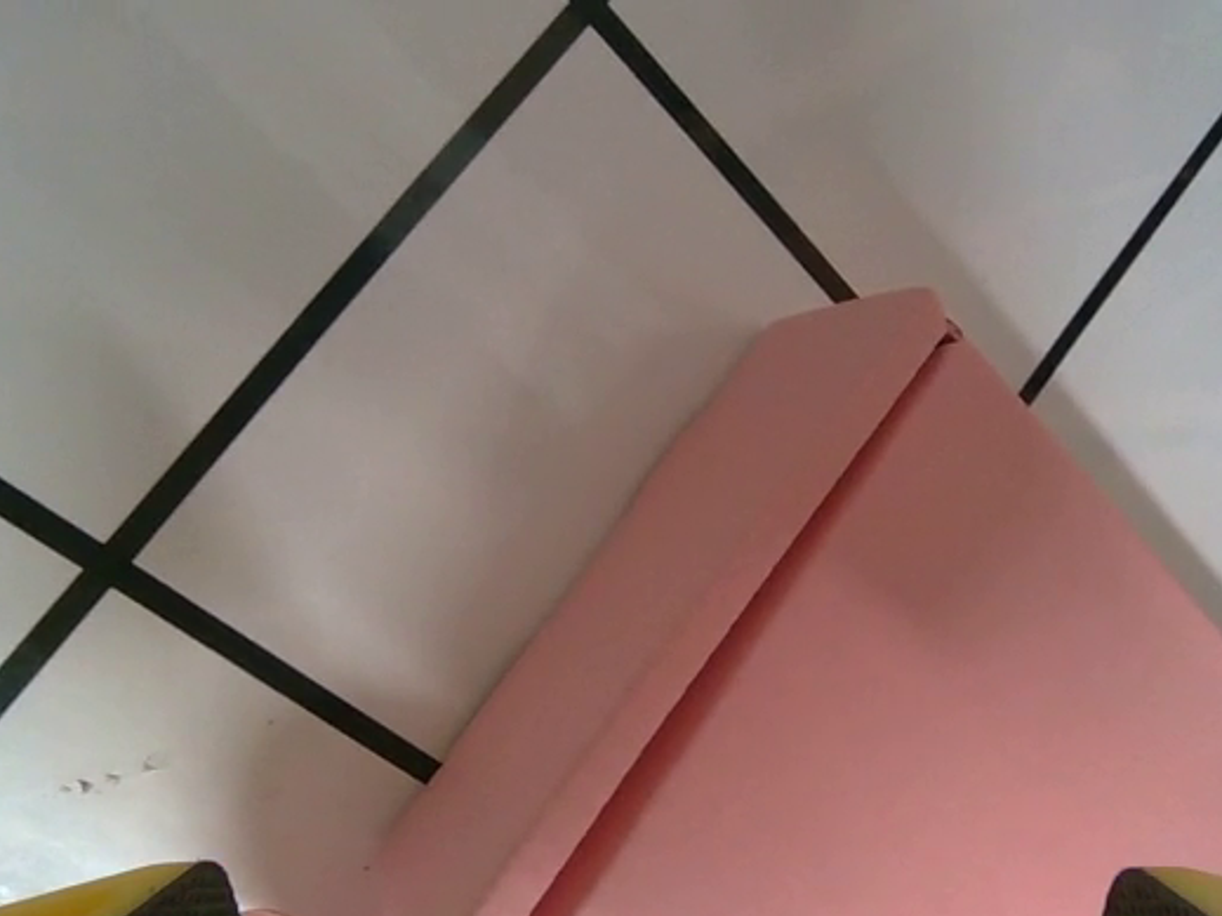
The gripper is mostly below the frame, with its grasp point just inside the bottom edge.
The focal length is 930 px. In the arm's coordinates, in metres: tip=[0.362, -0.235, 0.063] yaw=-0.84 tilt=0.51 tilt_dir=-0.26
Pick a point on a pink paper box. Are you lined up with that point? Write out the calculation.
Pink paper box: pixel (764, 858)
Where the gripper would land: (621, 853)
Error right in the image ≈ 0.017 m
Error up in the image ≈ -0.003 m
Image right, in the arm's axes = (cos(yaw), sin(yaw)) = (cos(-0.84), sin(-0.84)) = (0.667, -0.745)
Image up, in the arm's axes = (-sin(yaw), cos(yaw)) = (0.745, 0.667)
Move = error right × image right + error up × image up = 0.017 × (0.667, -0.745) + (-0.003) × (0.745, 0.667) = (0.009, -0.015) m
Goal = tip + move = (0.362, -0.235) + (0.009, -0.015) = (0.371, -0.250) m
Distance to move = √(0.009² + (-0.015)²) = 0.017 m
Lined up (within 0.02 m)? 0.017 < 0.02, so yes
